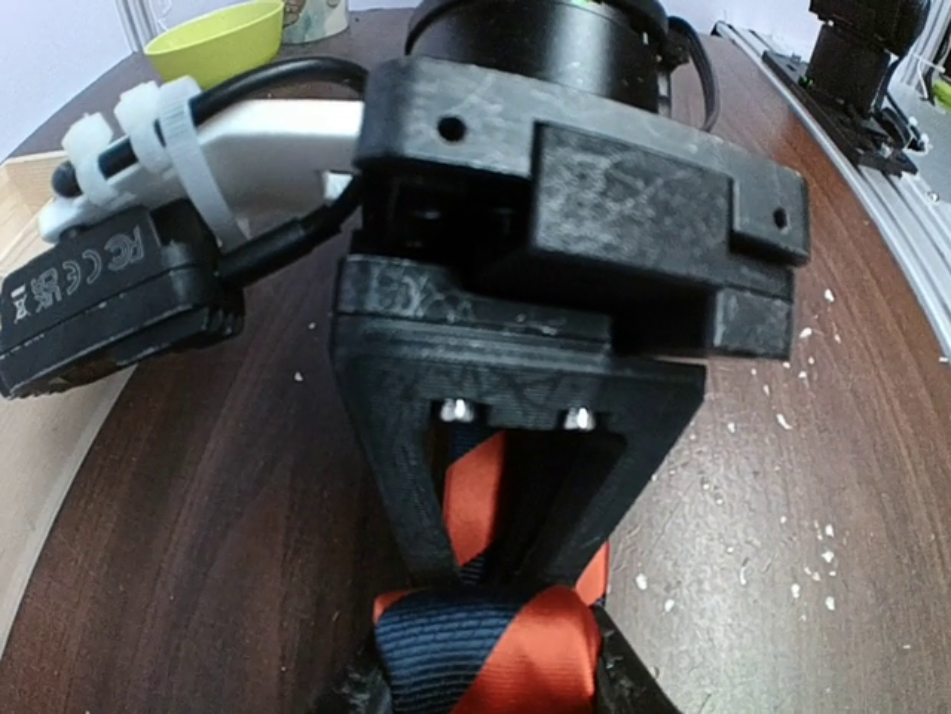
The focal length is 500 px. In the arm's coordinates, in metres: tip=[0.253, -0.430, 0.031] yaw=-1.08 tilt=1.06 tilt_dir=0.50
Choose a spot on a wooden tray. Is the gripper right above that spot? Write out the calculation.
Wooden tray: at (61, 445)
Where the gripper would land: (493, 632)
Offset right in the picture ≈ -0.144 m
Offset up in the picture ≈ 0.041 m
Picture right, in the arm's axes = (cos(yaw), sin(yaw)) = (cos(-1.08), sin(-1.08)) = (0.471, -0.882)
Picture up, in the arm's axes = (-sin(yaw), cos(yaw)) = (0.882, 0.471)
Move = offset right × picture right + offset up × picture up = -0.144 × (0.471, -0.882) + 0.041 × (0.882, 0.471) = (-0.032, 0.146) m
New position = tip + move = (0.253, -0.430) + (-0.032, 0.146) = (0.221, -0.284) m
Distance to move = √((-0.032)² + 0.146²) = 0.149 m
Lined up (within 0.02 m)? 0.149 ≥ 0.02, so no
